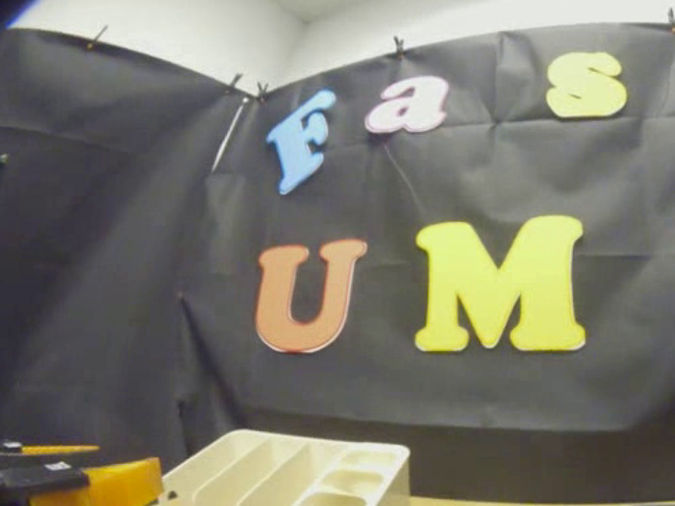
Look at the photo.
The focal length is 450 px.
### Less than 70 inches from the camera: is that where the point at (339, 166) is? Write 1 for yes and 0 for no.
1

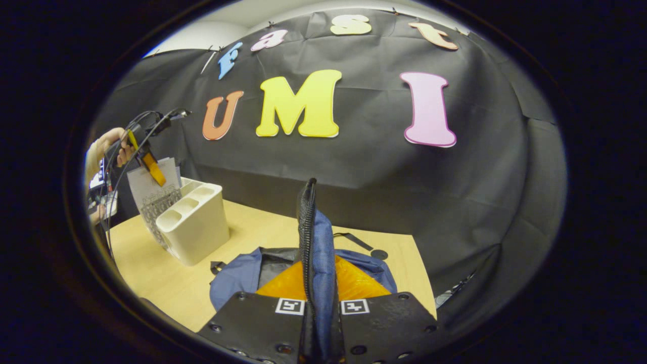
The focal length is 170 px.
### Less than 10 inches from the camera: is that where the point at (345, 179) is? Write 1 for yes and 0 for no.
0

